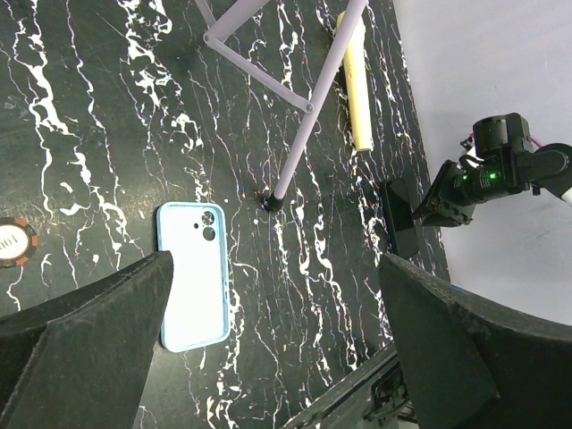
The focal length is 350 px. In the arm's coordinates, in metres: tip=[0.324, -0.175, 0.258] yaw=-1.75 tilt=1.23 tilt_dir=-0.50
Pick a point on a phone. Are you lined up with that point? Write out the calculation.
Phone: at (191, 230)
Going straight down, the gripper lands at: (107, 279)
Offset right in the image ≈ 0.078 m
Offset up in the image ≈ 0.055 m
Image right, in the arm's axes = (cos(yaw), sin(yaw)) = (cos(-1.75), sin(-1.75)) = (-0.178, -0.984)
Image up, in the arm's axes = (-sin(yaw), cos(yaw)) = (0.984, -0.178)
Move = offset right · image right + offset up · image up = 0.078 · (-0.178, -0.984) + 0.055 · (0.984, -0.178) = (0.040, -0.087) m
New position = tip + move = (0.324, -0.175) + (0.040, -0.087) = (0.364, -0.262) m
Distance to move = √(0.040² + (-0.087)²) = 0.096 m
Lined up (within 0.02 m)? 0.096 ≥ 0.02, so no
